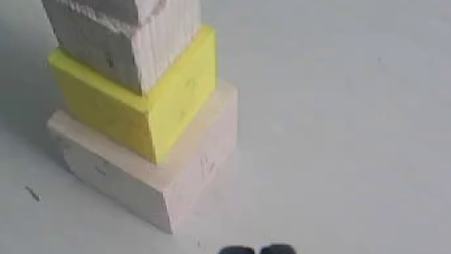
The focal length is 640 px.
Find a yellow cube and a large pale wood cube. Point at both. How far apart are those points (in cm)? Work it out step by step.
Yellow cube: at (145, 124), depth ~ 31.5 cm
Large pale wood cube: at (130, 55), depth ~ 27.5 cm
Offset in the image plane ~ 3.0 cm
Depth offset = 31.5 - 27.5 = 4.0 cm
Straight-line distance = sqrt(offset in the image plane**2 + depth offset**2) = sqrt(3.0**2 + 4.0**2) = 5.0 cm
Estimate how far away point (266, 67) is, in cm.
48.4
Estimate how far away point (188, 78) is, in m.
0.329
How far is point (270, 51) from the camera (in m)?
0.491
